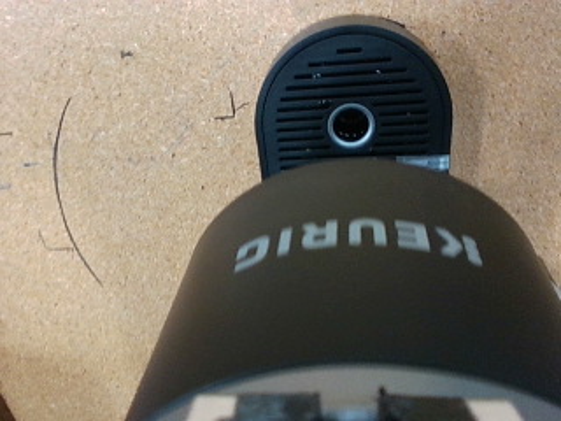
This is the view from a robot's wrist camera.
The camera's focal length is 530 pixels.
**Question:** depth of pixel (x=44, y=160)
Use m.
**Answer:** Depth: 0.39 m.

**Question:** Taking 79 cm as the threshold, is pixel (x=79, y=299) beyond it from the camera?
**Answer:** No

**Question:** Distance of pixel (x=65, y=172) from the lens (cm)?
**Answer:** 40 cm or so.

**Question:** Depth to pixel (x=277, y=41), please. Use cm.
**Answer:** 34 cm, roughly.

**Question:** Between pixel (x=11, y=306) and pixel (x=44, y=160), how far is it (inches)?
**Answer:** About 6 in apart.

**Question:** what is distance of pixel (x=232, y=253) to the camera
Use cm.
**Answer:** It's about 13 cm away.

